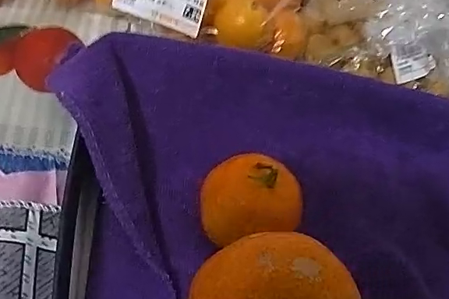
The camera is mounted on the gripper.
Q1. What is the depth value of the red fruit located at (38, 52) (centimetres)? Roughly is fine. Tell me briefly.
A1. Maybe 23 cm.

